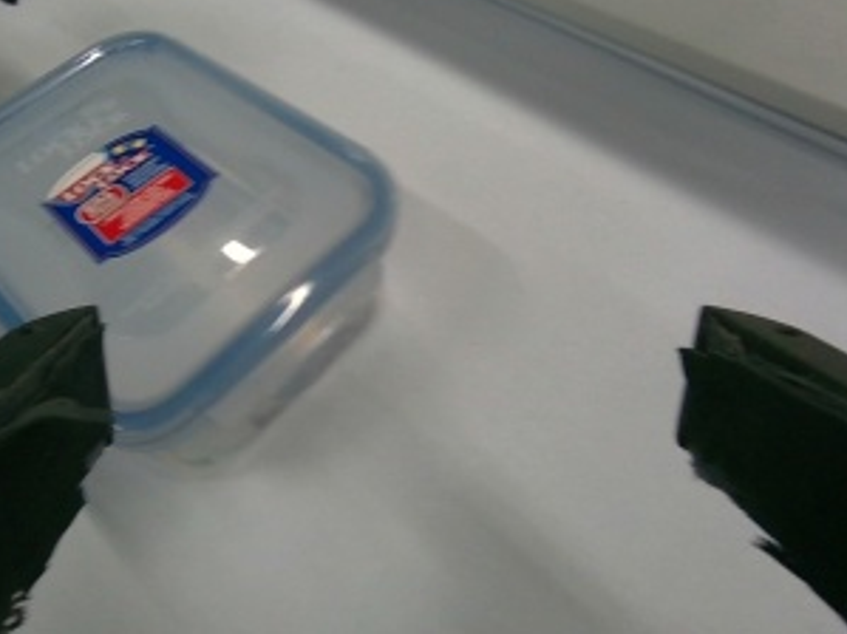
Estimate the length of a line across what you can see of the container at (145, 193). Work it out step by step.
Physical span ≈ 12.3 cm
Opposite edges: (0, 105), (327, 364)
Span in the image = √((327 − 0)² + (364 − 105)²) = 417 px
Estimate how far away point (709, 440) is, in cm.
8.3
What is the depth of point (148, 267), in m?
0.14
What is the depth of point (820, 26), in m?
0.21
